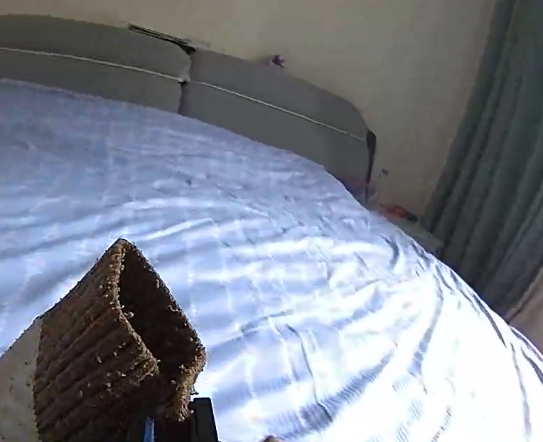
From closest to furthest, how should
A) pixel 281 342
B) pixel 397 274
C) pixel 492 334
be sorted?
pixel 281 342 → pixel 492 334 → pixel 397 274

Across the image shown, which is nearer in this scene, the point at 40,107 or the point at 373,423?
the point at 373,423

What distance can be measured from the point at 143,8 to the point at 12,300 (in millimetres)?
1821

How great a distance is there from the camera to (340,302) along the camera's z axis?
0.687m

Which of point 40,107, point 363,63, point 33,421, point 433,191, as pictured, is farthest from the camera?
point 433,191

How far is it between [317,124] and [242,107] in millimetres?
355

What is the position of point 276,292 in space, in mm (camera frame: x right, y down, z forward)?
(7, 101, 624)

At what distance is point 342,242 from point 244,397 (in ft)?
2.335

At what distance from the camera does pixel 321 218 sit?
121.8 cm

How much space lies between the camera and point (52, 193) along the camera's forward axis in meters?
0.678

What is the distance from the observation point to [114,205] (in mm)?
711

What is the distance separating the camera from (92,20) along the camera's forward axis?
1.754m

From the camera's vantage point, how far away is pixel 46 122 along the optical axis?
1.158 m

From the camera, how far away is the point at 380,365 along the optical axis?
539 millimetres

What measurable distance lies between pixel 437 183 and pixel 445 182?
0.125 m

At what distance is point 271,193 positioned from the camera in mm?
1264

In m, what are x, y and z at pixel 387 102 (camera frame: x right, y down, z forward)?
(0.661, -0.661, 2.325)

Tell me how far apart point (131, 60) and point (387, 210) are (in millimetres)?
1592

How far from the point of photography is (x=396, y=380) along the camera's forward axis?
0.522m

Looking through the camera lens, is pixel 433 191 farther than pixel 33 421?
Yes

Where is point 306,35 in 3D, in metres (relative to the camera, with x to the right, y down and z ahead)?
(0.216, -0.938, 2.094)

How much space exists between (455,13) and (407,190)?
1.141 m

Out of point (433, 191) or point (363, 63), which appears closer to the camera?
point (363, 63)
